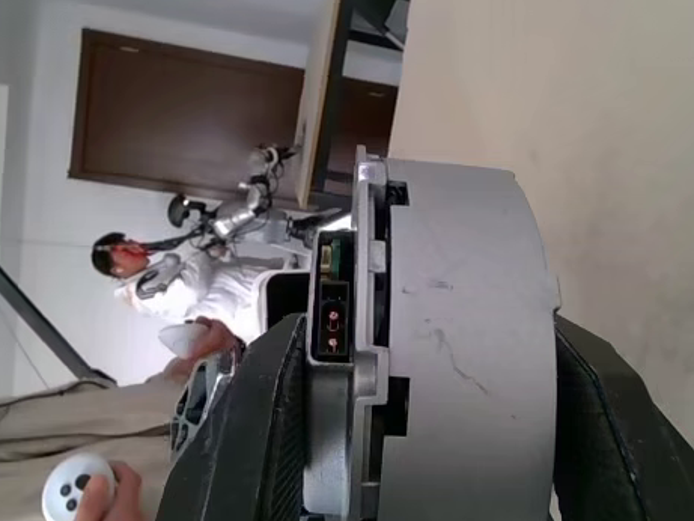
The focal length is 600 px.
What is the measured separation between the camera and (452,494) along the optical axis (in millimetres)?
78

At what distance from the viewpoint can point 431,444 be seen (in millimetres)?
78

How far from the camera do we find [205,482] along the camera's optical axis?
67 millimetres

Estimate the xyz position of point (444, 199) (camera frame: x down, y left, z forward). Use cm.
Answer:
(-1.0, -1.6, 9.5)

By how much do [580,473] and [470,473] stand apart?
0.014 meters

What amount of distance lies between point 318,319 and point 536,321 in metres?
0.032

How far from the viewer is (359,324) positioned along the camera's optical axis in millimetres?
80

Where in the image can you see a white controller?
(68, 478)

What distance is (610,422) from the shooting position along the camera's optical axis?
0.071 m

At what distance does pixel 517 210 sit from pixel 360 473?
0.047m

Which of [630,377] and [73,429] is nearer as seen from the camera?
[630,377]

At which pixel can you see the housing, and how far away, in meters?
(455,381), 0.079 meters

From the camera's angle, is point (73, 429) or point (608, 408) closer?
point (608, 408)

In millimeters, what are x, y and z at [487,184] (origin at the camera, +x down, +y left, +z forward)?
(-13, -23, 98)

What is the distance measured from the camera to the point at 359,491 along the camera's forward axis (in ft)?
0.255

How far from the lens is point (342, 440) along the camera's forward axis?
0.286 ft

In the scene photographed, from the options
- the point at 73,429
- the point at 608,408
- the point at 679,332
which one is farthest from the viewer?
the point at 73,429

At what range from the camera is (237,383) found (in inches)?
3.18
